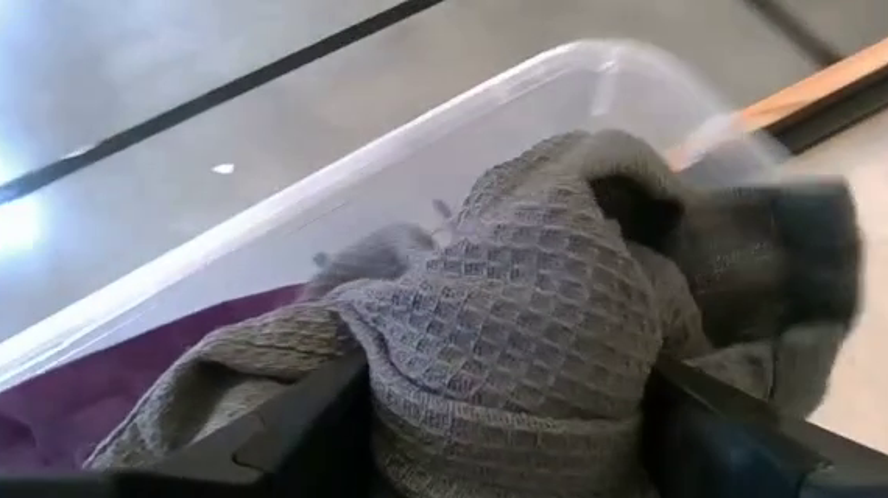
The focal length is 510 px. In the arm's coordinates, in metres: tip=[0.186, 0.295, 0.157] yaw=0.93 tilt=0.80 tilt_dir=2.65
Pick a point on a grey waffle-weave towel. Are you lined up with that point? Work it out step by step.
Grey waffle-weave towel: at (535, 327)
Going straight down, the gripper lands at: (506, 372)
Error right in the picture ≈ 0.007 m
Error up in the picture ≈ -0.001 m
Picture right, in the arm's axes = (cos(yaw), sin(yaw)) = (cos(0.93), sin(0.93)) = (0.598, 0.802)
Picture up, in the arm's axes = (-sin(yaw), cos(yaw)) = (-0.802, 0.598)
Move = error right * picture right + error up * picture up = 0.007 * (0.598, 0.802) + (-0.001) * (-0.802, 0.598) = (0.005, 0.005) m
New position = tip + move = (0.186, 0.295) + (0.005, 0.005) = (0.191, 0.300) m
Distance to move = sqrt(0.005^2 + 0.005^2) = 0.007 m
Lined up (within 0.02 m)? 0.007 < 0.02, so yes
